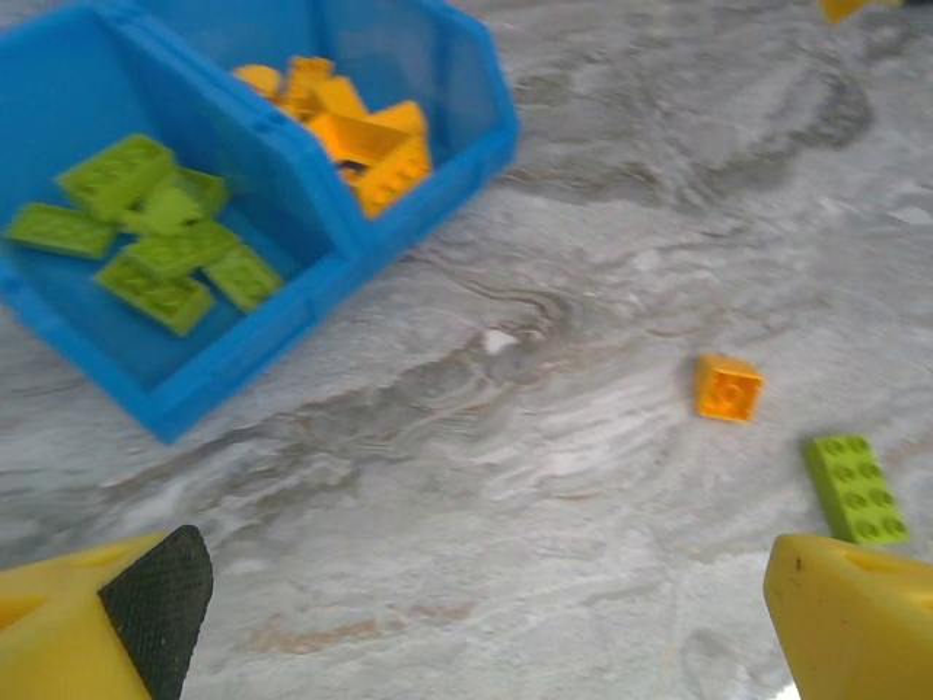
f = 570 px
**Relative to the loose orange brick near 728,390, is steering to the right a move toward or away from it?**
Toward.

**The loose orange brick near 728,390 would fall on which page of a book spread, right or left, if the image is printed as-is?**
Right.

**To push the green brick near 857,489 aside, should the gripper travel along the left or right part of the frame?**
Right.

